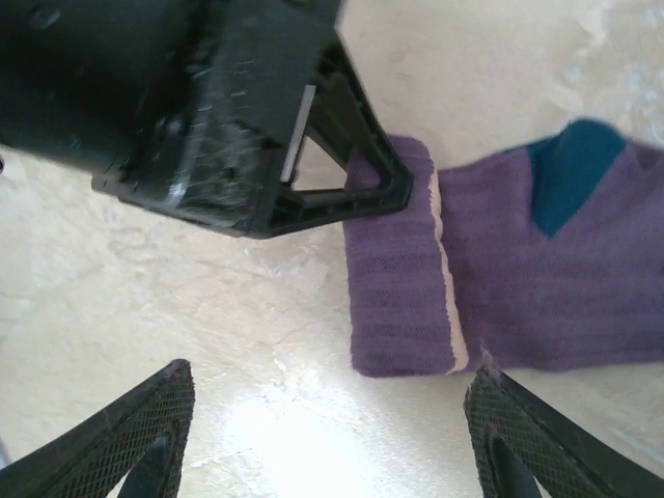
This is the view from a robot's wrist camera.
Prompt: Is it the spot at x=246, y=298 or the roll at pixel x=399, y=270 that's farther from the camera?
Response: The spot at x=246, y=298 is further.

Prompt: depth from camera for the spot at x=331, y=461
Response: 17.2cm or so.

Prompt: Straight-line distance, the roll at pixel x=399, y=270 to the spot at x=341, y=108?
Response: Roughly 6.1cm.

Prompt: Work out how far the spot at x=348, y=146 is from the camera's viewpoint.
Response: The spot at x=348, y=146 sits about 15.3cm away.

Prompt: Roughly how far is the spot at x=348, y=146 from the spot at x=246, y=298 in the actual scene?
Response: Just about 9.7cm.

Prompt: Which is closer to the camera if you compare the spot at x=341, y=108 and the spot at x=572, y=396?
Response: The spot at x=341, y=108 sits closer.

